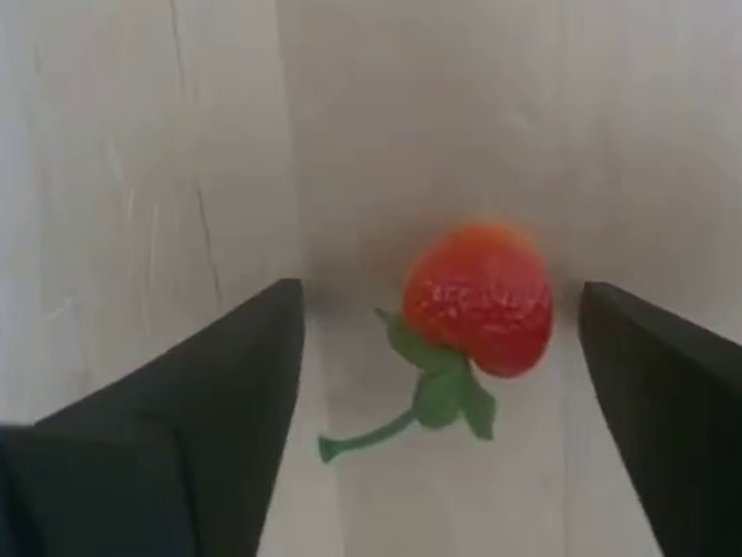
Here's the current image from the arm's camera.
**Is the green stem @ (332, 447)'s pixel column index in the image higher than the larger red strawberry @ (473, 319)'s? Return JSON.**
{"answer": "no"}

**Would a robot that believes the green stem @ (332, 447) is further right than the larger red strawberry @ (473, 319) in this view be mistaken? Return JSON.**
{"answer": "yes"}

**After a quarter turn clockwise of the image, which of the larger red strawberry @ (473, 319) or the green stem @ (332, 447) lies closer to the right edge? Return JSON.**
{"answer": "the larger red strawberry"}

